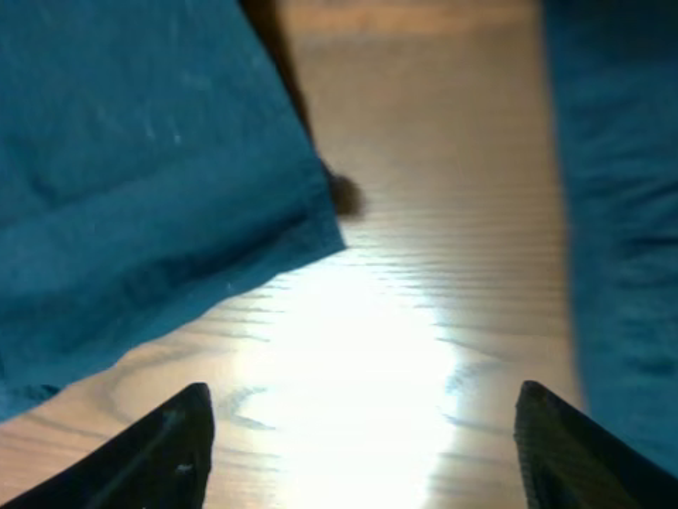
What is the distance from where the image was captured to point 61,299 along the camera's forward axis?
32.0 cm

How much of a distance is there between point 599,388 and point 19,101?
38.0 cm

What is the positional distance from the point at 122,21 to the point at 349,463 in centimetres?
30.3

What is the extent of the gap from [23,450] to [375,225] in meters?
0.333

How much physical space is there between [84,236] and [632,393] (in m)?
0.338

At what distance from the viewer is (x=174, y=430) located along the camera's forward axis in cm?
7.7

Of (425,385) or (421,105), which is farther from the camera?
(425,385)

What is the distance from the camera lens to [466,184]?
244 mm

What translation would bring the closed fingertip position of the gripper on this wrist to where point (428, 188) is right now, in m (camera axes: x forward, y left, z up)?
(0.154, -0.045, 0.070)

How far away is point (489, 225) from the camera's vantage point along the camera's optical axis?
247 millimetres

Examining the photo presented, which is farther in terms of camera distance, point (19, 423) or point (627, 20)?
point (19, 423)

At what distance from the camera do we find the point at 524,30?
0.719 feet

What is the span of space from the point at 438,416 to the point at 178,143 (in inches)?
8.97

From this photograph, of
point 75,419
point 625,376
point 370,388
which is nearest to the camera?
point 625,376

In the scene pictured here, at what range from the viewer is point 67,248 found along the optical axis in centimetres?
30.9

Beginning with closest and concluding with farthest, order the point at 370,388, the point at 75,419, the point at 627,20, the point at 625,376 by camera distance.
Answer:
the point at 627,20
the point at 625,376
the point at 370,388
the point at 75,419

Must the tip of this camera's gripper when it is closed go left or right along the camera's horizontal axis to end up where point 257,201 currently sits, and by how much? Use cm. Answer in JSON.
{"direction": "left", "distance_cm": 5.2}

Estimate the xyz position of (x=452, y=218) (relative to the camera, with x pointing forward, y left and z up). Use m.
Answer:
(0.250, -0.063, 0.020)

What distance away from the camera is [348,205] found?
0.261 meters

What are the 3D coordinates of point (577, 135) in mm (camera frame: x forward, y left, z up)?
(221, -119, 59)

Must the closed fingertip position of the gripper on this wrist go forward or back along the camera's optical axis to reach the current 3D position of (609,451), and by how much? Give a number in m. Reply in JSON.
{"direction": "back", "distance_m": 0.027}

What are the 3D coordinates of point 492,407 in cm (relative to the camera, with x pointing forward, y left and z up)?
(27.4, -9.4, -9.3)

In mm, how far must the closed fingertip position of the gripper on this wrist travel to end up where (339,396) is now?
208

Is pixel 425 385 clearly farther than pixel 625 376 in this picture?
Yes

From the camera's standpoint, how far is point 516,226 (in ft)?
0.800

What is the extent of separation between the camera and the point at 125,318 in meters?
0.306

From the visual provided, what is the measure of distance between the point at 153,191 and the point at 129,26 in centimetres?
9.3
